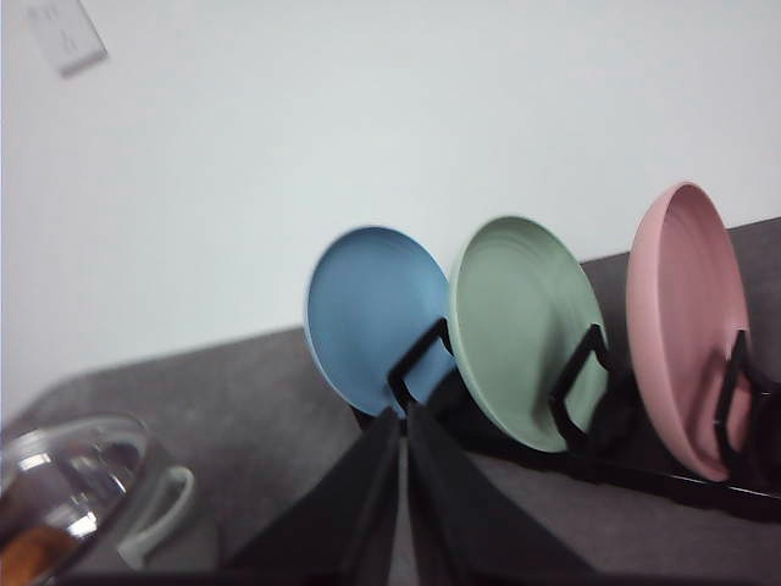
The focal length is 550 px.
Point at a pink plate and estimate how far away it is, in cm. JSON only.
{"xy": [687, 311], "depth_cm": 41.9}
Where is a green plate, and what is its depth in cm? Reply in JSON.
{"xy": [525, 305], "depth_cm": 49.1}
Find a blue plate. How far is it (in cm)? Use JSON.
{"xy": [378, 289], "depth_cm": 58.7}
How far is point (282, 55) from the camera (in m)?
0.72
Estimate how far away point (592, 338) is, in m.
0.48
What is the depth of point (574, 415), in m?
0.48
